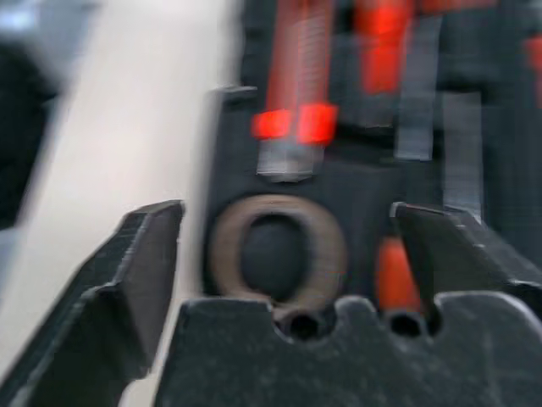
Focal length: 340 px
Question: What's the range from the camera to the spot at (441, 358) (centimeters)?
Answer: Its depth is about 4.7 centimeters.

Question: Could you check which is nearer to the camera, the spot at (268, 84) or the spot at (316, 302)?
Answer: The spot at (316, 302).

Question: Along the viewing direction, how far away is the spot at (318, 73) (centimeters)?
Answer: Approximately 15.7 centimeters.

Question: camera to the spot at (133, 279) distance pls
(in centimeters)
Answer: Depth: 6.3 centimeters.

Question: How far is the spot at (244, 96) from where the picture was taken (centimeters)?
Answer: I'd say 15.0 centimeters.

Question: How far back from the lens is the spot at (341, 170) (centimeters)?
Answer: About 14.7 centimeters.

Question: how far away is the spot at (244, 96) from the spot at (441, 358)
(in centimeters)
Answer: Roughly 12.9 centimeters in a straight line.

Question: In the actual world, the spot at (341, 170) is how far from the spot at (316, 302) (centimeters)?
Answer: Around 5.7 centimeters, point to point.

